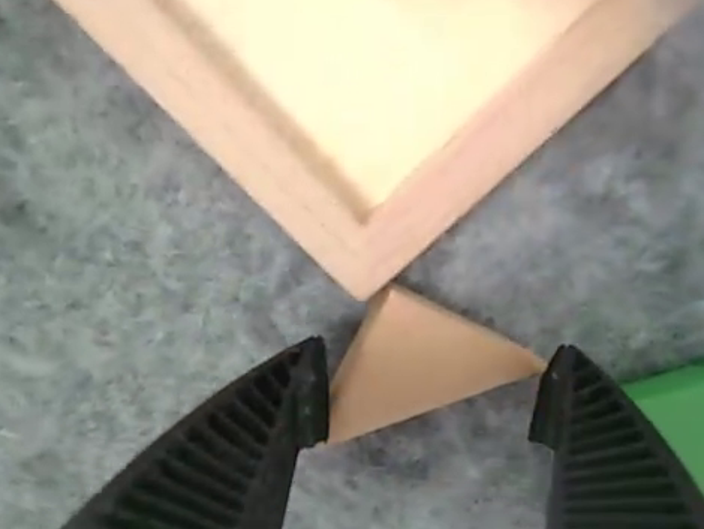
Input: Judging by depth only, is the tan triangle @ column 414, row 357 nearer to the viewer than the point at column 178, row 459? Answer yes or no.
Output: No
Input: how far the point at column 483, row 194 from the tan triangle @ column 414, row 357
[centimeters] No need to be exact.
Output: 3 cm
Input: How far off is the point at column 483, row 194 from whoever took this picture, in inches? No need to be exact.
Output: 5 in
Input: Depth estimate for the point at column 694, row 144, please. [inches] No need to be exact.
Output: 5 in
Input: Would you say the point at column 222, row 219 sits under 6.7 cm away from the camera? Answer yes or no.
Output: No
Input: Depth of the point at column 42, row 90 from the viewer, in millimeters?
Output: 116 mm
